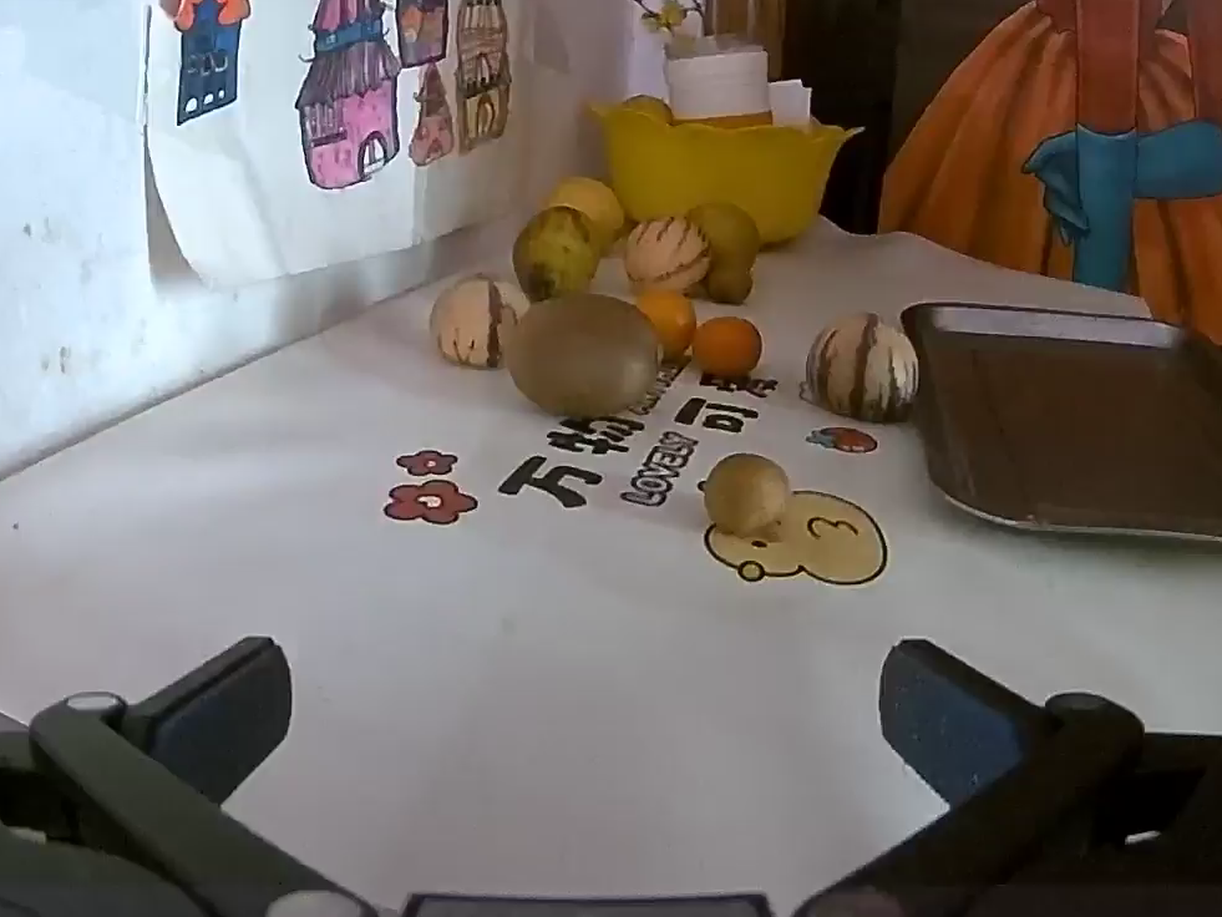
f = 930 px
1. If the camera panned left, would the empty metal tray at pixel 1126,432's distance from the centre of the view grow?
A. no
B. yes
B.
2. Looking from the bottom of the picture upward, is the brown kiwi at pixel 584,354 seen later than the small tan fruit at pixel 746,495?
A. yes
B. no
A.
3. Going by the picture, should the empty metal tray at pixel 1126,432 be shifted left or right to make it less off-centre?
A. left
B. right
A.
